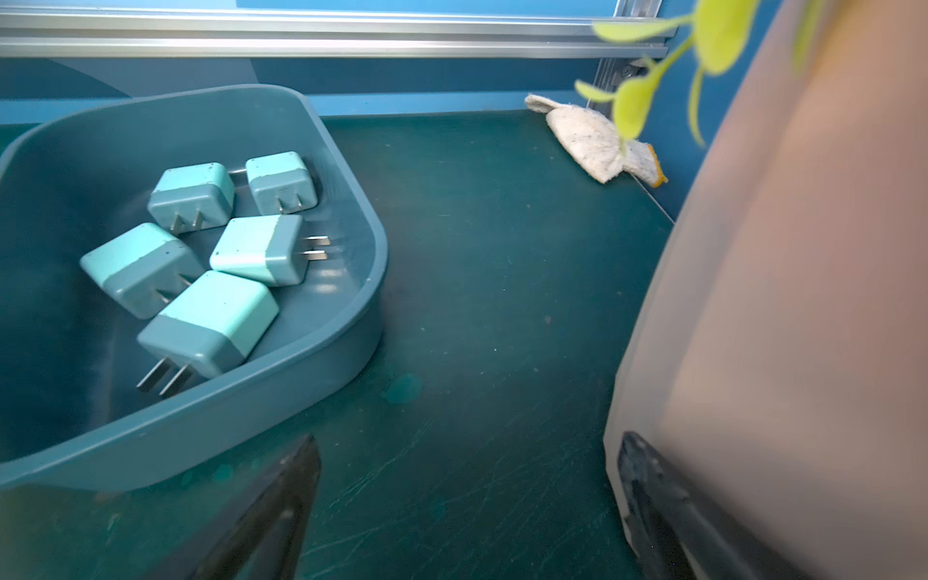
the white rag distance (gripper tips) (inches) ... 13.7
